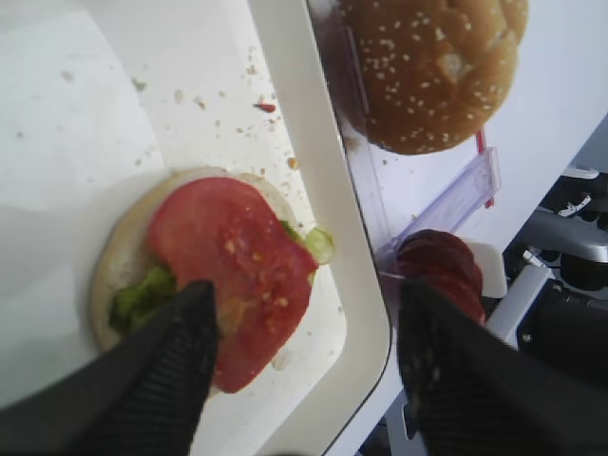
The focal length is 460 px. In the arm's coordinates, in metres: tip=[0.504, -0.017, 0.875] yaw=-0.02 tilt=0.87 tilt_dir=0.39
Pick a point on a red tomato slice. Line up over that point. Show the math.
Red tomato slice: pixel (229, 257)
Going straight down, the gripper lands at: (194, 283)
Offset right in the picture: about 0.013 m
Offset up in the picture: about 0.007 m
Picture right, in the arm's axes = (cos(yaw), sin(yaw)) = (cos(-0.02), sin(-0.02)) = (1.000, -0.020)
Picture up, in the arm's axes = (-sin(yaw), cos(yaw)) = (0.020, 1.000)
Move = offset right * picture right + offset up * picture up = 0.013 * (1.000, -0.020) + 0.007 * (0.020, 1.000) = (0.013, 0.007) m
Goal = tip + move = (0.504, -0.017) + (0.013, 0.007) = (0.517, -0.010) m
Length of the move = sqrt(0.013^2 + 0.007^2) = 0.015 m
Already lined up (within 0.02 m)? 0.015 < 0.02, so yes
